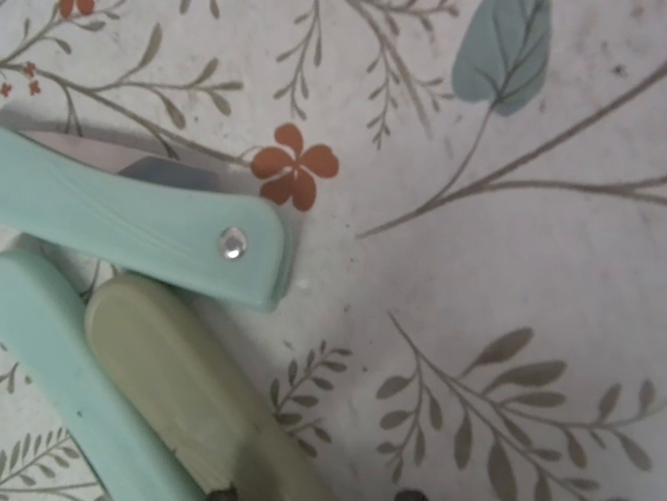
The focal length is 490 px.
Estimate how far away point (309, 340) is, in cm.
10.8
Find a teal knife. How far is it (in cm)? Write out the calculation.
Position in the image: (111, 202)
Opposite edges: (105, 259), (141, 152)
Apparent size = sqrt((141 - 105)**2 + (259 - 152)**2) = 113 px
True size ~ 2.5 cm
Depth = focal length * true size / apparent size = 490 * 2.5 / 113 = 10.8 cm
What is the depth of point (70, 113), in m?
0.13
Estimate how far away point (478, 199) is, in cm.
9.6
